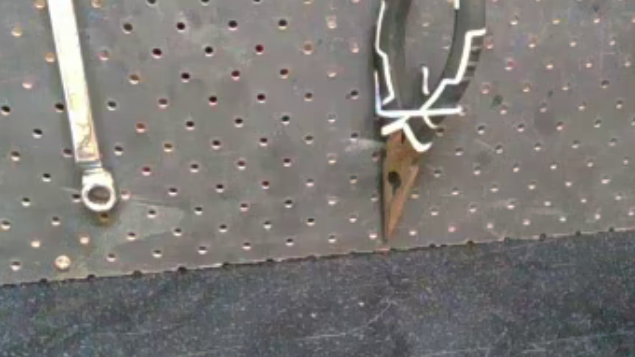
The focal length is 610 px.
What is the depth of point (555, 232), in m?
0.41
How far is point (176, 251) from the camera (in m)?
0.36
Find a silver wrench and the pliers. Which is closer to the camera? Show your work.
Silver wrench: pixel (70, 58), depth ≈ 29.7 cm
Pliers: pixel (419, 98), depth ≈ 34.3 cm
Compare the depths: 29.7 < 34.3
Closer to the camera: silver wrench
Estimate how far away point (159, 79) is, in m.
0.31
